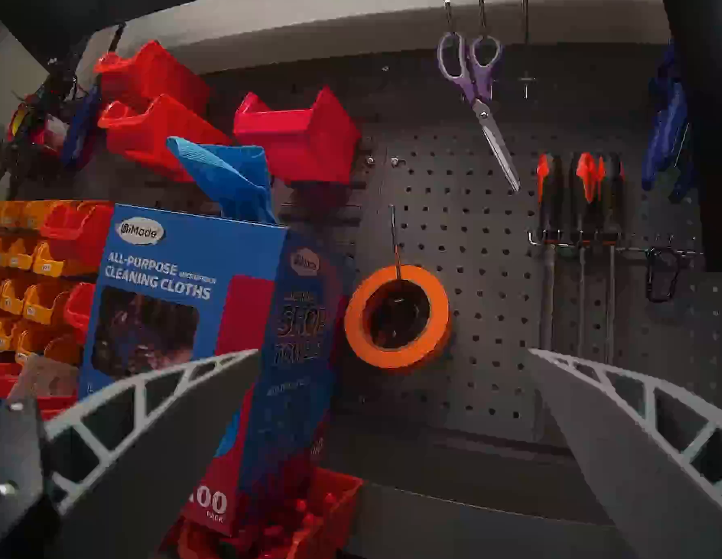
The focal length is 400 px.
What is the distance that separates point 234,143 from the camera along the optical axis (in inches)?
24.15

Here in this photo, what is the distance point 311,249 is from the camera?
34.5 cm

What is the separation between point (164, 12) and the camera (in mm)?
962

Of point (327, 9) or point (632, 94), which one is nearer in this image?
point (632, 94)

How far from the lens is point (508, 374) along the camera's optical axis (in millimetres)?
418

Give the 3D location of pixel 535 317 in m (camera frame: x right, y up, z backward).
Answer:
(0.190, -0.044, -0.418)

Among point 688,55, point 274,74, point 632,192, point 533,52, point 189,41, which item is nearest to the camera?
point 688,55

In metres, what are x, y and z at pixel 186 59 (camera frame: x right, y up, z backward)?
(-0.421, 0.516, -0.876)

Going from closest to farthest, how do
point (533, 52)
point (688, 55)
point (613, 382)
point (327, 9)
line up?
point (613, 382) < point (688, 55) < point (533, 52) < point (327, 9)

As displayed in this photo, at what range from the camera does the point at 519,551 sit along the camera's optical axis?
35.4 cm

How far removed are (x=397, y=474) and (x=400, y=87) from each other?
500 millimetres

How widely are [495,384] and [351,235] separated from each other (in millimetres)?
252

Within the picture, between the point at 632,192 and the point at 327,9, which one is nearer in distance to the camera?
the point at 632,192

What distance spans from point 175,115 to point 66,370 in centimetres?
41.8

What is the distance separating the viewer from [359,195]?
52.2cm

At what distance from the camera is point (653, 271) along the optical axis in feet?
1.233

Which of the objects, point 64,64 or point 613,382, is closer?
point 613,382

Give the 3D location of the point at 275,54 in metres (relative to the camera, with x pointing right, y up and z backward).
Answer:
(-0.185, 0.464, -0.778)

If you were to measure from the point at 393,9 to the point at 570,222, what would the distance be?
1.898ft

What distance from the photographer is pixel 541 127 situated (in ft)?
1.483

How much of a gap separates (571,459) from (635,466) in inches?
15.41

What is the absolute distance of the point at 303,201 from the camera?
0.550 metres

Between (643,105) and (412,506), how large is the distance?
0.531m
